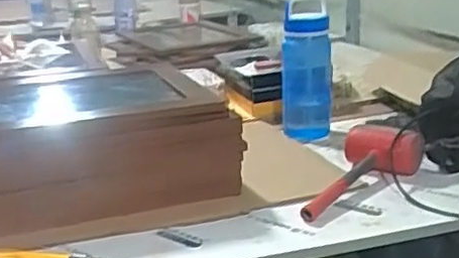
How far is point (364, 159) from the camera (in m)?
1.04
